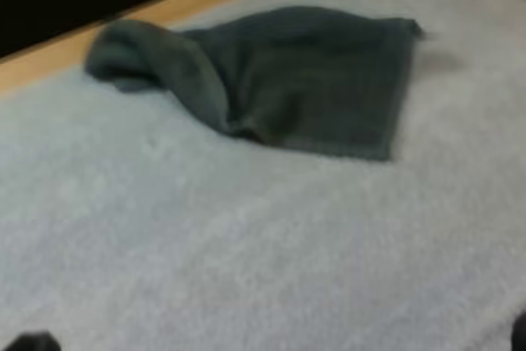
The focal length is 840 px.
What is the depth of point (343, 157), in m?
0.622
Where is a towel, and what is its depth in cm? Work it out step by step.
Pixel: (311, 79)
Edges: (90, 50), (404, 91)
Span in the image = √((404 − 90)² + (91 − 50)²) = 317 px
Actual span ≈ 26.8 cm
Distance from the camera = focal length × actual span ÷ span in the image = 840 × 26.8 ÷ 317 = 71.0 cm
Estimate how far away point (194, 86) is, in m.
0.684
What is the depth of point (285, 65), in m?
0.719
